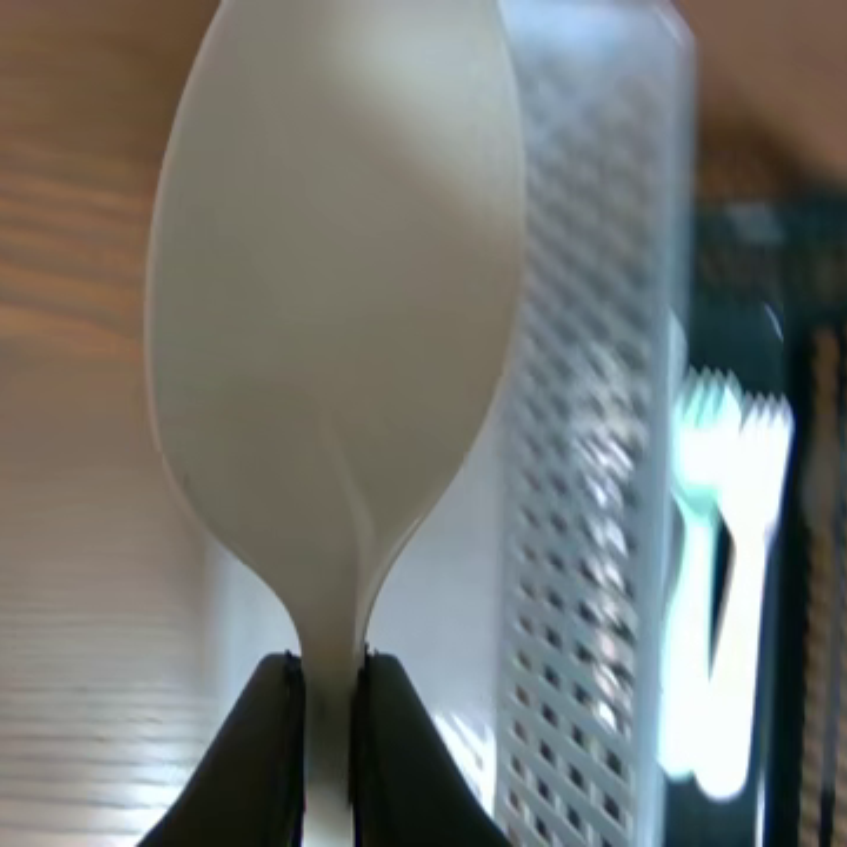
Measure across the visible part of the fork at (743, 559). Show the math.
Physical size ≈ 16.5 cm
Opposite edges: (712, 796), (765, 397)
Apparent size = √((765 - 712)² + (796 - 397)²) = 403 px
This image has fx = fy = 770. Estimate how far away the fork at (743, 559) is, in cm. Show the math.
Distance = focal length · physical size / apparent size = 770 · 16.5 / 403 = 31.5 cm
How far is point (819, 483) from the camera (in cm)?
29.6
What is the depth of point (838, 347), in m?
0.287
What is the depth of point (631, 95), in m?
0.230
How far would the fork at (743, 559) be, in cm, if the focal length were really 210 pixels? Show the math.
Distance = focal length · physical size / apparent size = 210 · 16.5 / 403 = 8.6 cm
